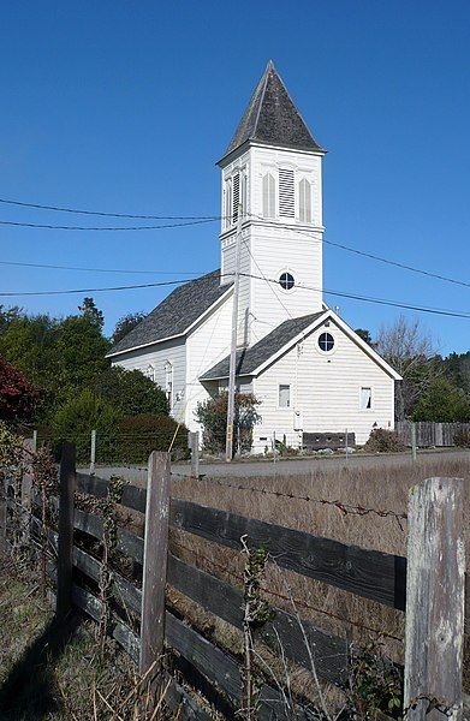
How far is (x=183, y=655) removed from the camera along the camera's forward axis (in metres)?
4.59

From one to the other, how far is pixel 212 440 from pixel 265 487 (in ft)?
65.4

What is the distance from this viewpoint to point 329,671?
10.9 ft

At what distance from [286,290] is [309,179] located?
5.55 m

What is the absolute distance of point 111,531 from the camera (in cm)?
589

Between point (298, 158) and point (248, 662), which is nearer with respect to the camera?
point (248, 662)

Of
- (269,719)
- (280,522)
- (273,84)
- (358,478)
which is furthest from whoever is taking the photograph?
(273,84)

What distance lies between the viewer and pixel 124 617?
5898mm

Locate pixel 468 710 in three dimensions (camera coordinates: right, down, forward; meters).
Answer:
(0.74, 1.11, 2.66)

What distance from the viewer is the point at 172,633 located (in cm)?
476

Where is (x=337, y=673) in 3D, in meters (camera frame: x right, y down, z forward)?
(0.40, 1.23, 3.29)

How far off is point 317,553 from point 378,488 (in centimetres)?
1076

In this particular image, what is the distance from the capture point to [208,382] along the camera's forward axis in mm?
39438

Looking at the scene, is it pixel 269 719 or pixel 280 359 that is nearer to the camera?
pixel 269 719

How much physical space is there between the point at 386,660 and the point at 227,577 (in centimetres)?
453

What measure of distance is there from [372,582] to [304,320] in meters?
34.5

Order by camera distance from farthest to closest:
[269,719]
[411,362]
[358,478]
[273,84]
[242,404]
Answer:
[411,362]
[273,84]
[242,404]
[358,478]
[269,719]

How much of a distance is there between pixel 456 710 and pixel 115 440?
27.2 meters

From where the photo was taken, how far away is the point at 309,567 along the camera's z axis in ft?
11.7

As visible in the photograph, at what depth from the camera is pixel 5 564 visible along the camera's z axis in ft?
29.4

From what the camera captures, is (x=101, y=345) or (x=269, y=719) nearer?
(x=269, y=719)

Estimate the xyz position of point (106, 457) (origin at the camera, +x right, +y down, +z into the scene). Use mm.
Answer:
(-4346, 3270, 28328)

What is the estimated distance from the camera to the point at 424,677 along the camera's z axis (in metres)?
2.69
